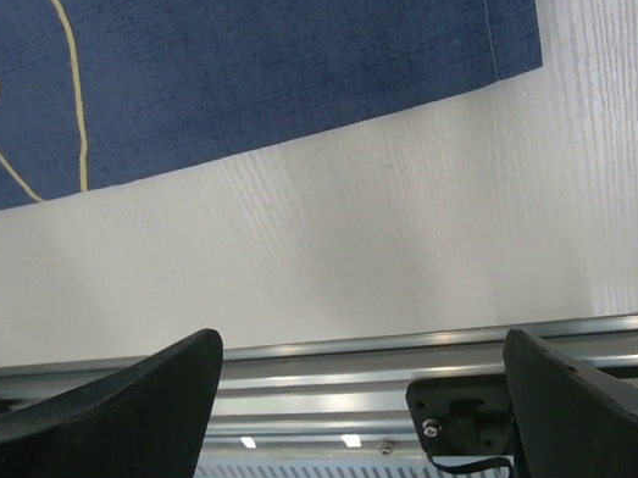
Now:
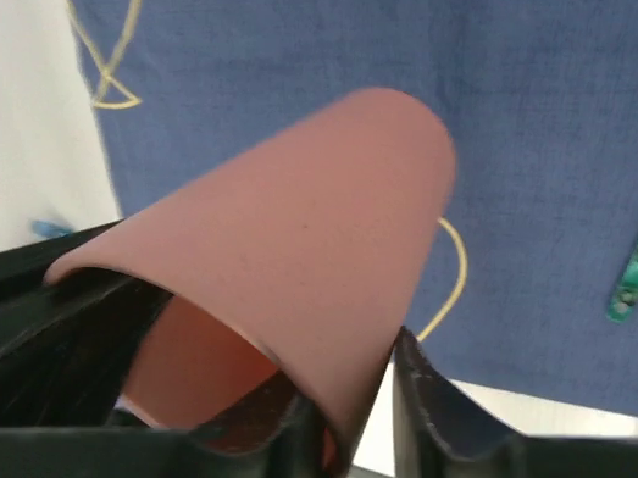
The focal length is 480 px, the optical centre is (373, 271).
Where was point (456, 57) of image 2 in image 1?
out of view
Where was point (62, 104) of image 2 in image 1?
out of view
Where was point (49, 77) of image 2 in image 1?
out of view
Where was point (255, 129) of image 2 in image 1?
out of view
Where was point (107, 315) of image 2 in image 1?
out of view
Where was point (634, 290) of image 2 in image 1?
out of view
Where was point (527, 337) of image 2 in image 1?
[177, 68]
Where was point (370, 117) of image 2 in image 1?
out of view
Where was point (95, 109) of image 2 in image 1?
out of view
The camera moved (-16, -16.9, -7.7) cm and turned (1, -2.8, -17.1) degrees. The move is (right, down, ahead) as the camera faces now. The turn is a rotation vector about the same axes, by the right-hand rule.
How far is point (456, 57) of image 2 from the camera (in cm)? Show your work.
In image 1: out of view, so can't triangulate
Estimated depth: about 26.7 cm
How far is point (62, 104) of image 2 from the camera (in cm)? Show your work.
In image 1: out of view, so can't triangulate
Estimated depth: about 40.7 cm
